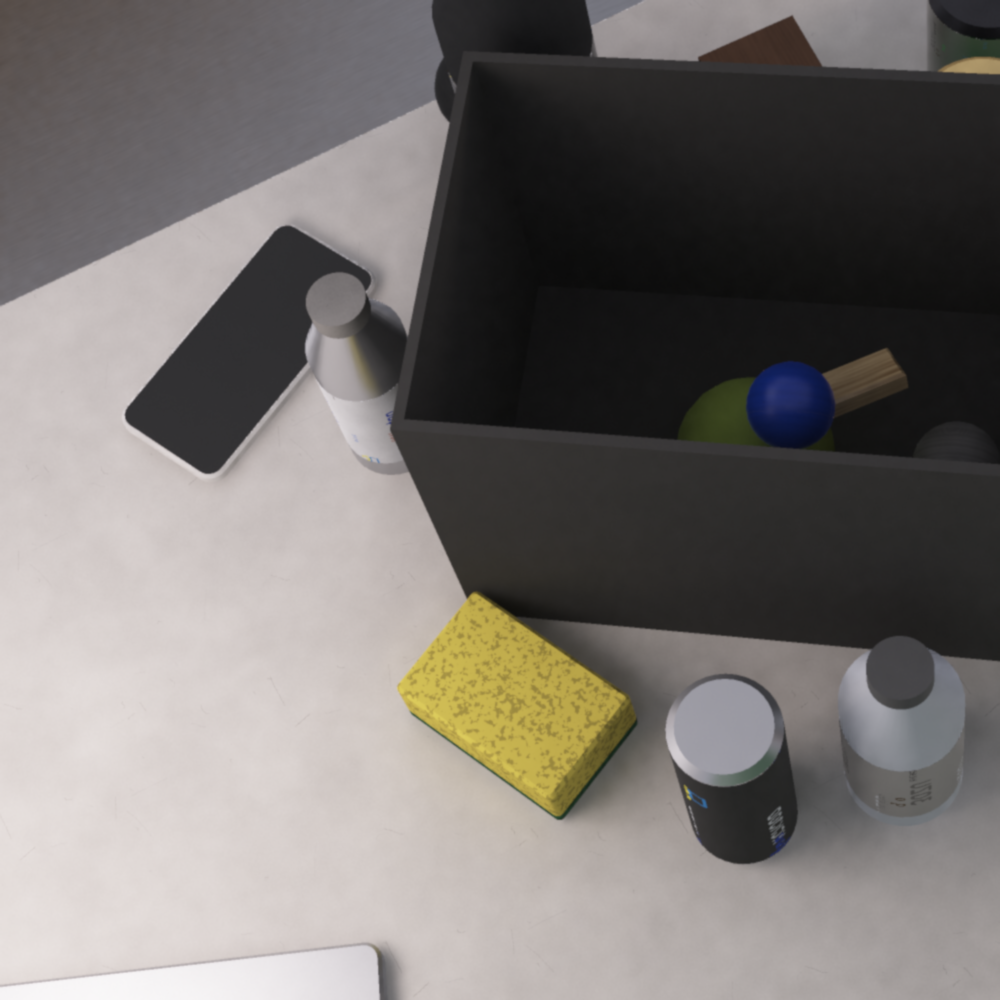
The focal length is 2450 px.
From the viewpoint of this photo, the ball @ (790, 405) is 4 feet away.
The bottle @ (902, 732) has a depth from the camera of 4 feet.
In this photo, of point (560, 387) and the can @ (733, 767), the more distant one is point (560, 387).
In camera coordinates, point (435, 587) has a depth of 4 feet.
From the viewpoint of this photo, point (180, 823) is 4 feet away.
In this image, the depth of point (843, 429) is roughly 4 feet.
